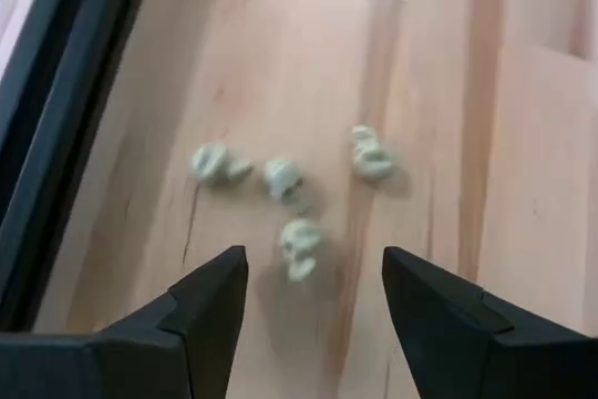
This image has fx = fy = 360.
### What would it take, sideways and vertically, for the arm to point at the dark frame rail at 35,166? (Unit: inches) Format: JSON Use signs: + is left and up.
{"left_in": 3.2, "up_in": 1.2}

